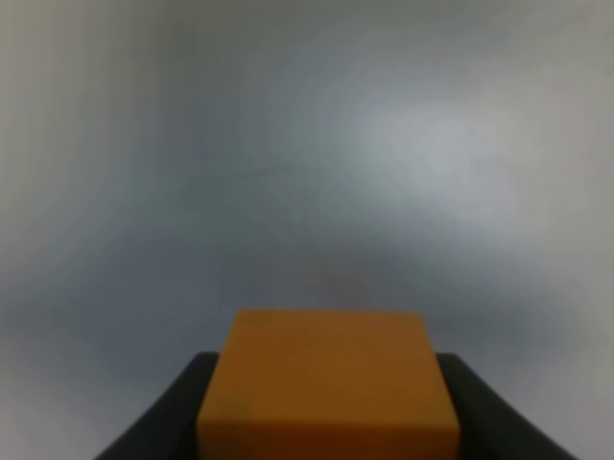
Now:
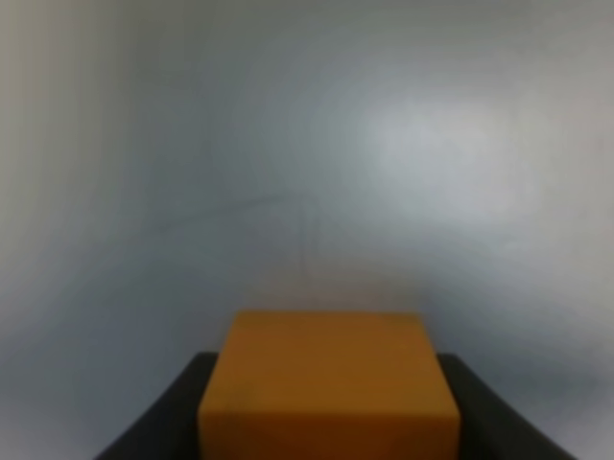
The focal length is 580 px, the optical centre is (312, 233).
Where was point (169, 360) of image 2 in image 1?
[192, 301]
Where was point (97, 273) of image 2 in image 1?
[136, 226]
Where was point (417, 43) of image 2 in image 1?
[400, 44]
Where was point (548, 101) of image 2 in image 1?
[504, 93]
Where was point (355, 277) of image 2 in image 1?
[347, 235]
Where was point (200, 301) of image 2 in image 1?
[220, 252]
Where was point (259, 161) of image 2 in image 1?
[271, 136]
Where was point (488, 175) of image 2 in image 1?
[456, 153]
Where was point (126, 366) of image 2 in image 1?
[157, 305]
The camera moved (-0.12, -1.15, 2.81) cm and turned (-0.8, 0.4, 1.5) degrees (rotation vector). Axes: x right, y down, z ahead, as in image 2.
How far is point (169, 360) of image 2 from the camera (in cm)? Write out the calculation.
Match in image 1: (192, 301)
Lens distortion: small
With the camera's turn undone = (192, 301) rotated by (0.8, -0.4, -1.5) degrees = (190, 296)
Shift in y = 296 - 360 = -64 px
Pixels from centre = 296 - 233 = 63 px
Depth = (focal length * move down - pixels from centre * move ahead) / shift = (580 * (-1.15) - 63 * 2.81) / (-64) = (-667 - 177.03) / (-64) = -844.03 / (-64) = 13.2 cm
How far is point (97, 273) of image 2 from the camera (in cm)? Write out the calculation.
Match in image 1: (136, 226)
Lens distortion: small
With the camera's turn undone = (136, 226) rotated by (0.8, -0.4, -1.5) degrees = (131, 223)
Shift in y = 223 - 273 = -50 px
Pixels from centre = 223 - 233 = -10 px
Depth = (focal length * move down - pixels from centre * move ahead) / shift = (580 * (-1.15) - (-10) * 2.81) / (-50) = (-667 - (-28.1)) / (-50) = -638.9 / (-50) = 12.8 cm
